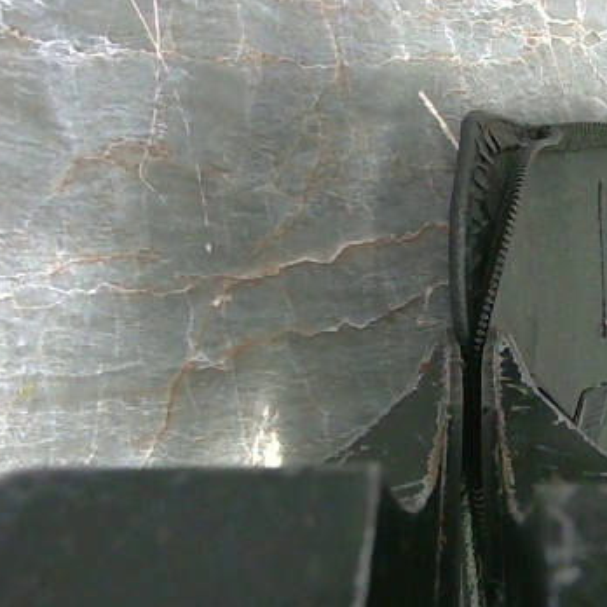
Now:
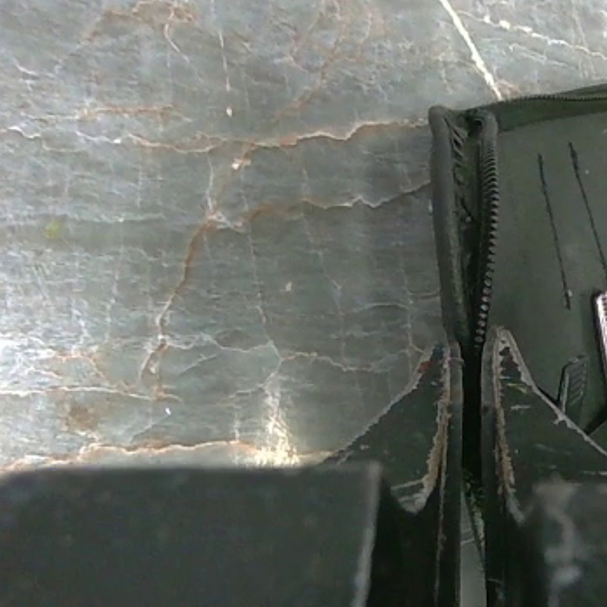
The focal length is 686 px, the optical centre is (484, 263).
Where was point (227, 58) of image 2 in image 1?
[205, 192]
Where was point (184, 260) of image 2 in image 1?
[165, 406]
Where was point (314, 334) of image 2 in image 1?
[301, 464]
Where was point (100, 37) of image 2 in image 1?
[71, 185]
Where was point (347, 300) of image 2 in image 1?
[335, 426]
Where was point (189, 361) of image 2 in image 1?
hidden
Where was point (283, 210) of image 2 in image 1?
[267, 342]
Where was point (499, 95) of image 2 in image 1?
hidden
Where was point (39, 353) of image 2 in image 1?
hidden
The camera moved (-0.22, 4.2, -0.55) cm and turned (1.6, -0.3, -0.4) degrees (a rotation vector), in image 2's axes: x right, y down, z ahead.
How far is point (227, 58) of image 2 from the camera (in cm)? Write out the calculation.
Match in image 1: (205, 192)
Lens distortion: small
Without the rotation = (205, 192) rotated by (-1.6, 0.3, 0.4) degrees = (210, 210)
Shift in y = 210 - 58 = 152 px
Pixels from centre = 210 - 263 = -53 px
Depth = (focal length * move down - pixels from centre * move ahead) / shift = (686 * 4.2 - (-53) * (-0.55)) / 152 = (2881.2 - 29.15) / 152 = 2852.05 / 152 = 18.8 cm
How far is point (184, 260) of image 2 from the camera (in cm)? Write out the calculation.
Match in image 1: (165, 406)
Lens distortion: small
Without the rotation = (165, 406) rotated by (-1.6, 0.3, 0.4) degrees = (166, 424)
Shift in y = 424 - 260 = 164 px
Pixels from centre = 424 - 263 = 161 px
Depth = (focal length * move down - pixels from centre * move ahead) / shift = (686 * 4.2 - 161 * (-0.55)) / 164 = (2881.2 - (-88.55)) / 164 = 2969.75 / 164 = 18.1 cm
